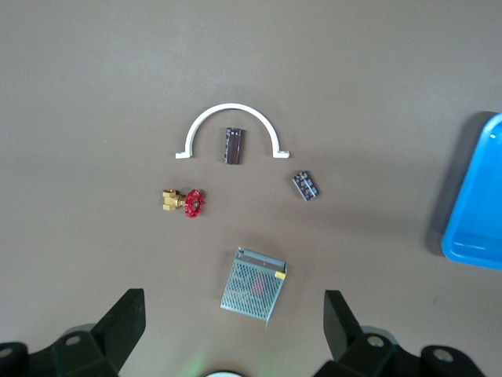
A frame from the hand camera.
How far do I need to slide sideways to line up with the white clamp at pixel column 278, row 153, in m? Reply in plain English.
Measured left/right from the fingertips, the white clamp at pixel column 278, row 153 sits 0.052 m to the right.
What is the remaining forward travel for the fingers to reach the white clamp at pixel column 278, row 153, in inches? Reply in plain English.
The forward offset of the white clamp at pixel column 278, row 153 from the gripper's fingertips along the approach axis is 14.4 in.
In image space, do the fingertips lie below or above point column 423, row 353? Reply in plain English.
In the photo, the fingertips are above point column 423, row 353.
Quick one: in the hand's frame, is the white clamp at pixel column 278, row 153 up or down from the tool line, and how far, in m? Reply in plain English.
The up/down offset of the white clamp at pixel column 278, row 153 from the tool axis, in the end effector's frame, is 0.096 m up.
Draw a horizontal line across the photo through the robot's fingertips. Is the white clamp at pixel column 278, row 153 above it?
Yes.
